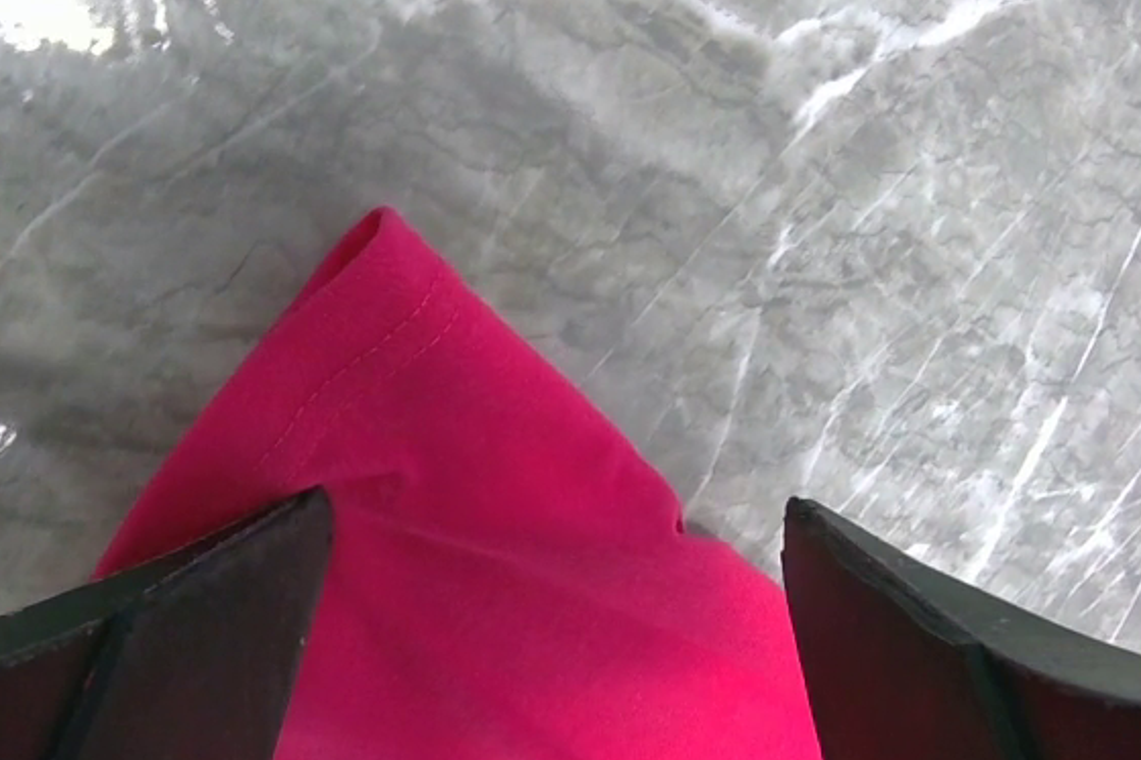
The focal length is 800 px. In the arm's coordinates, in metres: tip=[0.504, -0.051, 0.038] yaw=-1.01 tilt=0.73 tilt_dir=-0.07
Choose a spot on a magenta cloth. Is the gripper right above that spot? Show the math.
Magenta cloth: at (551, 701)
Spot straight below the gripper: (513, 479)
Error right in the image ~ 0.010 m
Error up in the image ~ -0.059 m
Image right, in the arm's axes = (cos(yaw), sin(yaw)) = (cos(-1.01), sin(-1.01)) = (0.532, -0.847)
Image up, in the arm's axes = (-sin(yaw), cos(yaw)) = (0.847, 0.532)
Move = error right * image right + error up * image up = 0.010 * (0.532, -0.847) + (-0.059) * (0.847, 0.532) = (-0.045, -0.040) m
New position = tip + move = (0.504, -0.051) + (-0.045, -0.040) = (0.459, -0.091) m
Length of the move = sqrt((-0.045)**2 + (-0.040)**2) = 0.060 m
Lined up (within 0.02 m)? 0.060 >= 0.02, so no
